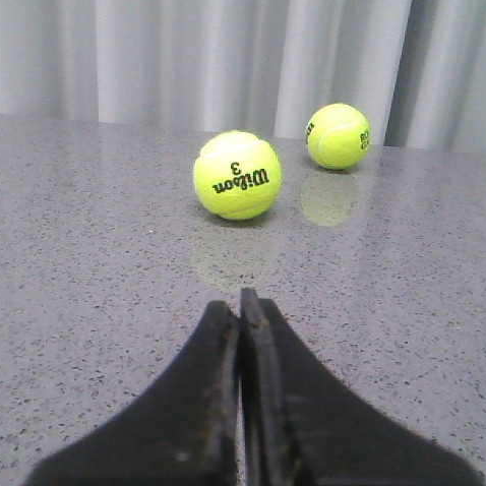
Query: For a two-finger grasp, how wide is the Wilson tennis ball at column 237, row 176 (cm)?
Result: 6.4 cm
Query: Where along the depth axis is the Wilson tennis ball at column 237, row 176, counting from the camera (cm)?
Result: 34.9 cm
